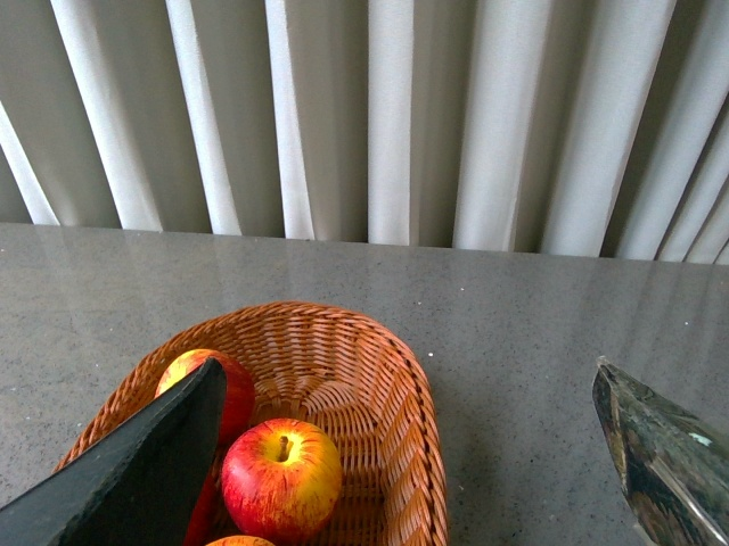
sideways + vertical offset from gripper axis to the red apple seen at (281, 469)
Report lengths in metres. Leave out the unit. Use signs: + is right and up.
(-0.055, -0.155)
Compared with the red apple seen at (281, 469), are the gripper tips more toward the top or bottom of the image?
top
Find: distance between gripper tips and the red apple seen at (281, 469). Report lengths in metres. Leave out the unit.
0.190
